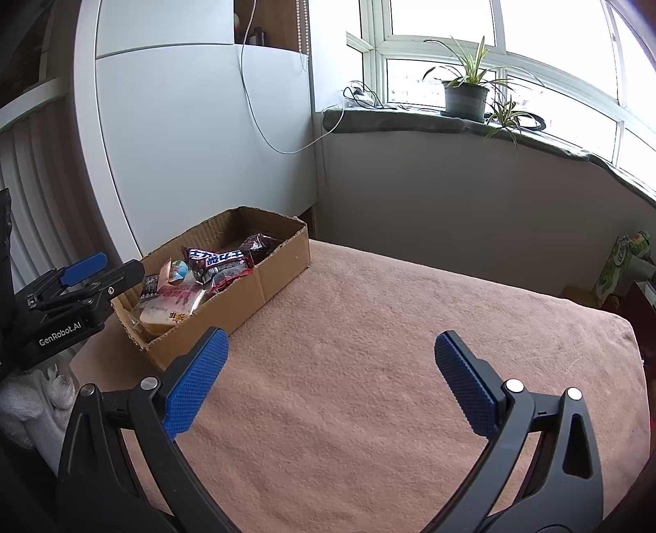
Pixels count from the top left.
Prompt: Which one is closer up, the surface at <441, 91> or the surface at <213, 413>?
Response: surface at <213, 413>

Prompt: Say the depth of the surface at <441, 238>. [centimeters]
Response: 74.4

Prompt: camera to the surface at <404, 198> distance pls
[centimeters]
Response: 73.4

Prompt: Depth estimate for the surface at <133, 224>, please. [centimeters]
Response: 31.8

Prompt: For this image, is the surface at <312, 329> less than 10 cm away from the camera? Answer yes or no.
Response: No.

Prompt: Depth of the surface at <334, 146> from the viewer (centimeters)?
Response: 74.5

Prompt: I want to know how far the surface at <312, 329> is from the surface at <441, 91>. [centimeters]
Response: 143.1

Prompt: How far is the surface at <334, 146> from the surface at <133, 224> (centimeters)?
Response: 61.9

